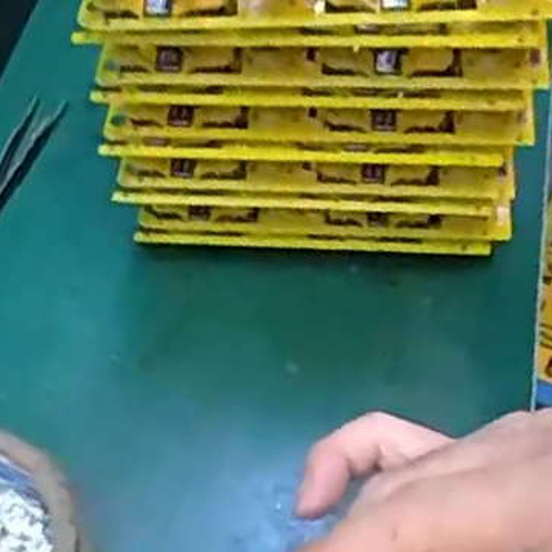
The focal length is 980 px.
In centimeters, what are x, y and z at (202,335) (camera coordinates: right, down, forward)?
(-2.9, 2.4, 38.7)

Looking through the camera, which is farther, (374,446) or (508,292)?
(508,292)

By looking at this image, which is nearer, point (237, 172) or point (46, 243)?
point (237, 172)

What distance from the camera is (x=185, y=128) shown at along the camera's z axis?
1.114 feet

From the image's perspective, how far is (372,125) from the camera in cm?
33.4

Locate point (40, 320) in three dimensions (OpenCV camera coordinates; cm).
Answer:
(-9.4, 1.8, 39.1)

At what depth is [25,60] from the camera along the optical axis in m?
0.474

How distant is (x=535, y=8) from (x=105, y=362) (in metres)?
0.204

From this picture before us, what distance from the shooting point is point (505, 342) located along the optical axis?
384mm

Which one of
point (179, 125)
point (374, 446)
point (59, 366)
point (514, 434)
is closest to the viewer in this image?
point (514, 434)

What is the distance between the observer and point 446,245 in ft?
1.260

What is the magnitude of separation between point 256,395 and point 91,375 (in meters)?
0.064

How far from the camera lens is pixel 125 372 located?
37.7 centimetres

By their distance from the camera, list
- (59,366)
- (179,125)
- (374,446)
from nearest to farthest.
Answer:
(374,446) < (179,125) < (59,366)

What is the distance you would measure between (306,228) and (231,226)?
0.098ft

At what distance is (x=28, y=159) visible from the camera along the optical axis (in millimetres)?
440

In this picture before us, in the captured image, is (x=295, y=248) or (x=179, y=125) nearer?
(x=179, y=125)

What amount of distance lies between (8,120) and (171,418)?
0.579ft

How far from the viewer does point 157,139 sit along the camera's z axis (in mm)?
343

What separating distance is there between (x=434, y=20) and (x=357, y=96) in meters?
0.039

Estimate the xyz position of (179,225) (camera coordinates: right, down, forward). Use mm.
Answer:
(-38, -20, 387)

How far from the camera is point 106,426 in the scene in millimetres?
368

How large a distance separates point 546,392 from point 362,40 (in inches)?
15.74
